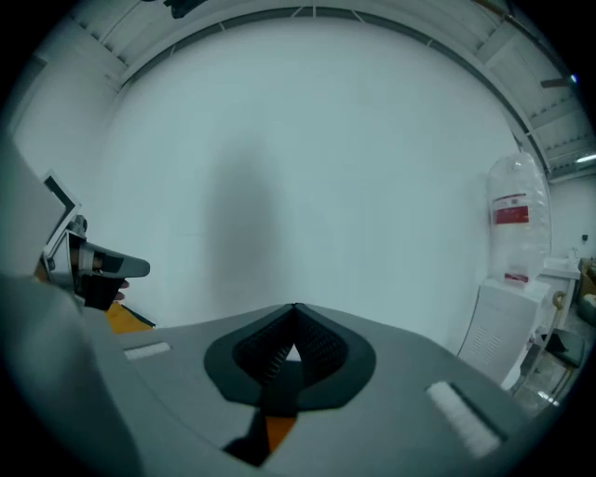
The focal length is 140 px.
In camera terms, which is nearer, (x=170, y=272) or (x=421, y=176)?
(x=421, y=176)

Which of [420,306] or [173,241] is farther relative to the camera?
[173,241]

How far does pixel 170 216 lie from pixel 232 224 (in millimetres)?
242

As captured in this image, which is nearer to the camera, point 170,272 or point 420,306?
point 420,306

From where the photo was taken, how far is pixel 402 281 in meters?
0.321

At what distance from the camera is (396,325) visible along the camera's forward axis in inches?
12.57

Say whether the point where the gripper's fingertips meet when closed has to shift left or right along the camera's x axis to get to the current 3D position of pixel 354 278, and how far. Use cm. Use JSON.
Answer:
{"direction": "right", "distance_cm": 14.7}

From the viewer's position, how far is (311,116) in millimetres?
339

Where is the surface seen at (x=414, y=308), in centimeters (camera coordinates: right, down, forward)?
(34.5, 21.5, 31.7)

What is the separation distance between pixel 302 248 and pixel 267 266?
0.098 m

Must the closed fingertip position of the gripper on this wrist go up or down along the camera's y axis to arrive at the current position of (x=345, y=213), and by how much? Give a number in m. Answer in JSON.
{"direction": "up", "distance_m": 0.107}

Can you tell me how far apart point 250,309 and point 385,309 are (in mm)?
368

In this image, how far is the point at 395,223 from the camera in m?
0.325

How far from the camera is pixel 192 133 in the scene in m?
0.363

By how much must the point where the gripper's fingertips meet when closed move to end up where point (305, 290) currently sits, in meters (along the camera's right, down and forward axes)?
(0.026, 0.082, 0.229)

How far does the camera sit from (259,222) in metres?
0.344

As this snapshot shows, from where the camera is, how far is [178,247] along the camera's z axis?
35.9 centimetres

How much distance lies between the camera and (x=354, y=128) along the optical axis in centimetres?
33.2

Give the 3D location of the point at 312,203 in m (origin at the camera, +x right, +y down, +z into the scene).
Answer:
(0.035, -0.079, 0.337)

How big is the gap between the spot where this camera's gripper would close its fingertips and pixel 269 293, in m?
0.261

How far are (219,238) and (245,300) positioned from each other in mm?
180

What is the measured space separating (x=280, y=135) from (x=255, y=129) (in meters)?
0.083

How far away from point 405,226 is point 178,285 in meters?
0.698

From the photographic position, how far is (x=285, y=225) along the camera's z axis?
341 millimetres

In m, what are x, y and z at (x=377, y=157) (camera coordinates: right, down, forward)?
(0.219, -0.215, 0.328)
